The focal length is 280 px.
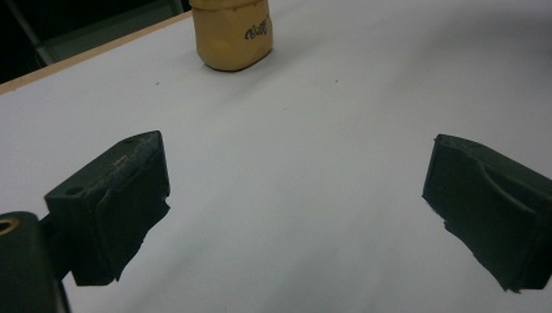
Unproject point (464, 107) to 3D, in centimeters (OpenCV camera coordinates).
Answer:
(14.4, -3.8, 21.5)

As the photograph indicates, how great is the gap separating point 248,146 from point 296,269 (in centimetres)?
9.8

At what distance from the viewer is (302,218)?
6.22 inches

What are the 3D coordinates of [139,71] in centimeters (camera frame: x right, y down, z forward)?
(-15.5, -9.7, 32.0)

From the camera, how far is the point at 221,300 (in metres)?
0.13

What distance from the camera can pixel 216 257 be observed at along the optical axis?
146 mm

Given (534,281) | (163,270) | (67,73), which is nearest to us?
(534,281)

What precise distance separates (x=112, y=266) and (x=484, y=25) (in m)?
0.41

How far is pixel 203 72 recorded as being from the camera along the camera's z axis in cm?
30.2

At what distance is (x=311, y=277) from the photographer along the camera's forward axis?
134mm

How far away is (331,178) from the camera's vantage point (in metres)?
0.18

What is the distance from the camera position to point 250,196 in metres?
0.17

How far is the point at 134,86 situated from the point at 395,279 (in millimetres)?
290

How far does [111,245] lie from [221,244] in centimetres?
8.8

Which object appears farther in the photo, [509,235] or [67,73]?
[67,73]

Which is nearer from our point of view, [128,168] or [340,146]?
[128,168]

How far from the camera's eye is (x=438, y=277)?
0.420 ft
